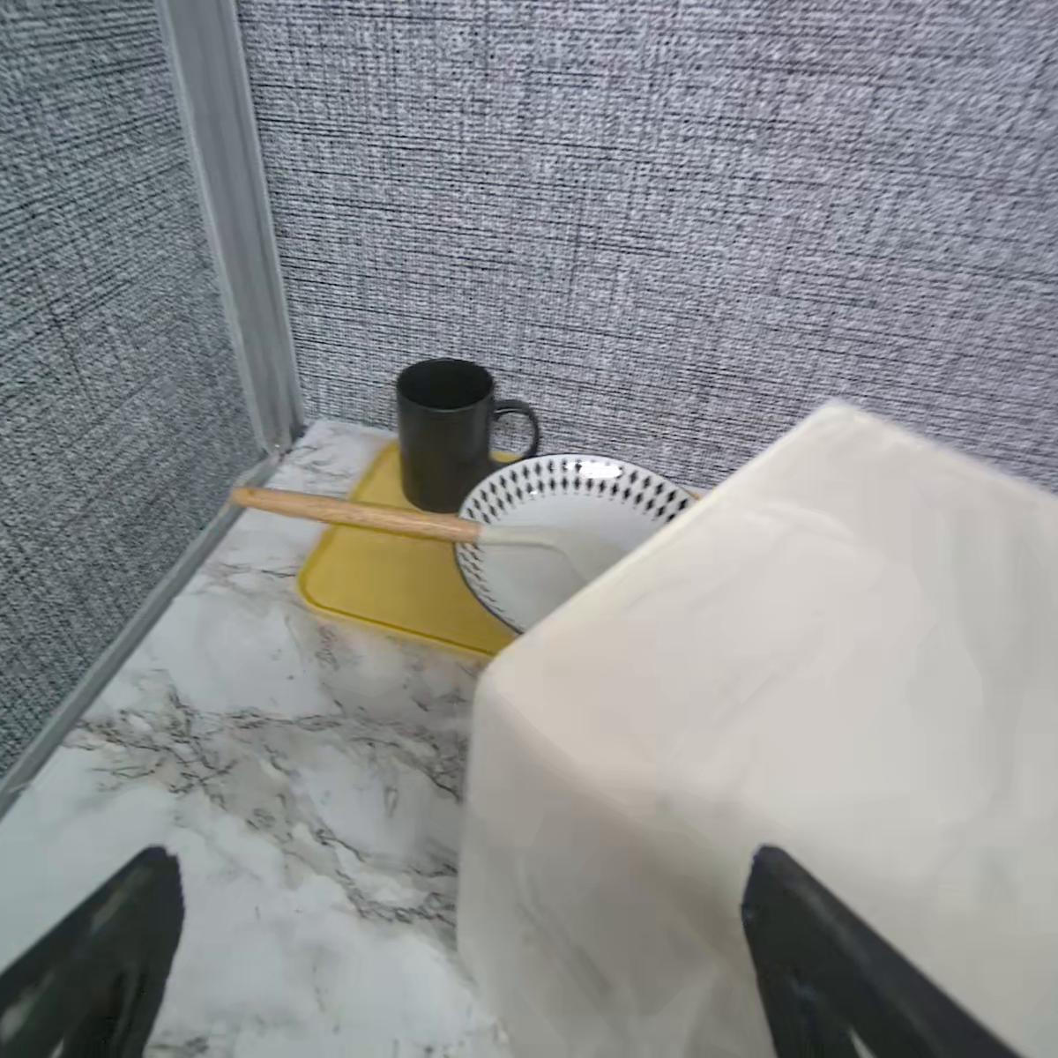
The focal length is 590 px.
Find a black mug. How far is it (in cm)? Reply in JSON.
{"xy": [439, 446], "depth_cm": 45.6}
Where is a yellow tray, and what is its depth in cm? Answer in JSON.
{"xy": [386, 582], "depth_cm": 44.4}
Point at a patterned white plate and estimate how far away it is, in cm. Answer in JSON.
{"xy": [603, 497], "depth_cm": 48.7}
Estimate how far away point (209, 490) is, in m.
0.550
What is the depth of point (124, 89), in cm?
41.2
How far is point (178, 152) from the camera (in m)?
0.460
